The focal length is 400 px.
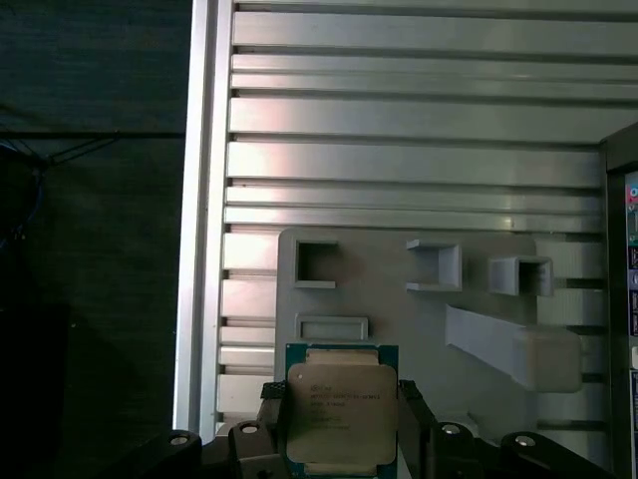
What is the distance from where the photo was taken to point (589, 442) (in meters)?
0.328

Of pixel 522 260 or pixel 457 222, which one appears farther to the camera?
pixel 457 222

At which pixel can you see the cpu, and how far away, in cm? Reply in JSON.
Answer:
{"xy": [342, 398], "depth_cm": 15.2}

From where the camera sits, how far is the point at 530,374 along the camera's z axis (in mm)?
189

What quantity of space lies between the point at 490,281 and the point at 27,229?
134.1cm

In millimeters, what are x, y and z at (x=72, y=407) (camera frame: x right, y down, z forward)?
(-716, 479, 1144)

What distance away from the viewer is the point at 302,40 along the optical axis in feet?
1.152

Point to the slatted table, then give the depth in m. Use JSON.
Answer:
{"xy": [400, 121], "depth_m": 0.346}

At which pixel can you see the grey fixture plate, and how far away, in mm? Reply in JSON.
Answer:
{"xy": [400, 300], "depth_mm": 329}

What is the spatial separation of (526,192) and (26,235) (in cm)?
136.0

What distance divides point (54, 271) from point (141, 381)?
42.1 cm

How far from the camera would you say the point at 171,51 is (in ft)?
4.060

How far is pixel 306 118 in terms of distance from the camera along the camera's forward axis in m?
0.346

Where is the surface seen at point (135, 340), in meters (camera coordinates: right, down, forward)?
(-0.538, 0.287, 1.162)

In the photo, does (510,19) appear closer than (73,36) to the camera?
Yes

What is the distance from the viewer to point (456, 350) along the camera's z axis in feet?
1.071

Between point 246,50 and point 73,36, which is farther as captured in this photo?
point 73,36

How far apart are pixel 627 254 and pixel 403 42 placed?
0.260 meters

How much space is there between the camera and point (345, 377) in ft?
0.502

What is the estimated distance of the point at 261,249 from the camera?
1.112 feet
